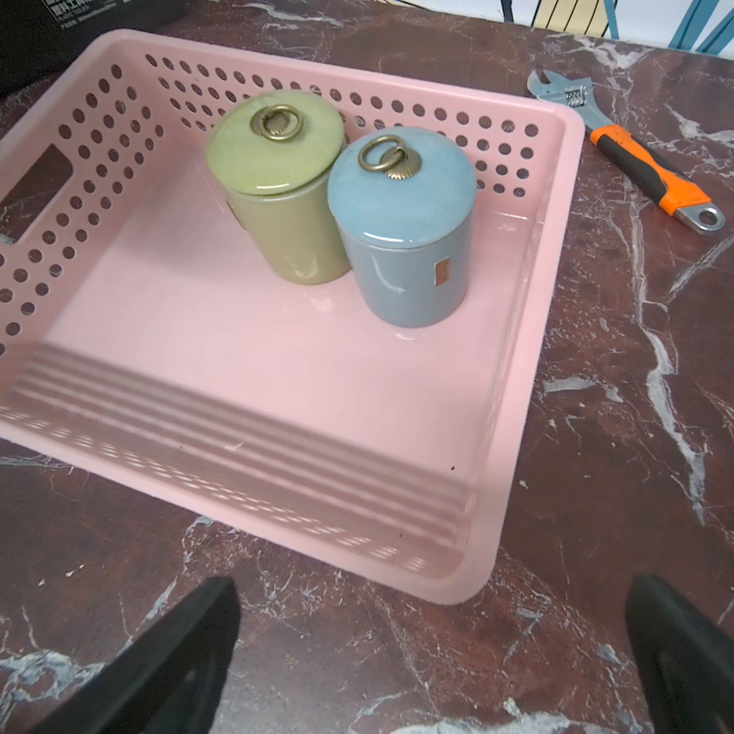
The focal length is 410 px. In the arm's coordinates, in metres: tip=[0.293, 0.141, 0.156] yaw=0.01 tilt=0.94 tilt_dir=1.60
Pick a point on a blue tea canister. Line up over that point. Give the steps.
Blue tea canister: at (400, 179)
Where the gripper would land: (435, 593)
Error right in the picture: about -0.017 m
Error up in the picture: about 0.173 m
Picture right, in the arm's axes = (cos(yaw), sin(yaw)) = (cos(0.01), sin(0.01)) = (1.000, 0.010)
Picture up, in the arm's axes = (-sin(yaw), cos(yaw)) = (-0.010, 1.000)
Move = error right * picture right + error up * picture up = -0.017 * (1.000, 0.010) + 0.173 * (-0.010, 1.000) = (-0.019, 0.173) m
Target = tip + move = (0.293, 0.141) + (-0.019, 0.173) = (0.274, 0.314) m
Length of the move = sqrt((-0.019)^2 + 0.173^2) = 0.174 m
Lined up before moving (within 0.02 m)? 0.174 >= 0.02, so no
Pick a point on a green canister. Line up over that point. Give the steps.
Green canister: at (274, 144)
Where the gripper would land: (435, 593)
Error right in the picture: about -0.087 m
Error up in the picture: about 0.199 m
Picture right, in the arm's axes = (cos(yaw), sin(yaw)) = (cos(0.01), sin(0.01)) = (1.000, 0.010)
Picture up, in the arm's axes = (-sin(yaw), cos(yaw)) = (-0.010, 1.000)
Move = error right * picture right + error up * picture up = -0.087 * (1.000, 0.010) + 0.199 * (-0.010, 1.000) = (-0.089, 0.198) m
Target = tip + move = (0.293, 0.141) + (-0.089, 0.198) = (0.204, 0.339) m
Length of the move = sqrt((-0.089)^2 + 0.198^2) = 0.217 m
Lined up before moving (within 0.02 m)? 0.217 >= 0.02, so no
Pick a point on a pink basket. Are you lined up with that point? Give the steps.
Pink basket: at (95, 322)
Where the gripper would land: (435, 593)
Error right in the picture: about -0.245 m
Error up in the picture: about 0.156 m
Picture right, in the arm's axes = (cos(yaw), sin(yaw)) = (cos(0.01), sin(0.01)) = (1.000, 0.010)
Picture up, in the arm's axes = (-sin(yaw), cos(yaw)) = (-0.010, 1.000)
Move = error right * picture right + error up * picture up = -0.245 * (1.000, 0.010) + 0.156 * (-0.010, 1.000) = (-0.247, 0.154) m
Target = tip + move = (0.293, 0.141) + (-0.247, 0.154) = (0.046, 0.295) m
Length of the move = sqrt((-0.247)^2 + 0.154^2) = 0.291 m
Lined up (within 0.02 m)? 0.291 >= 0.02, so no
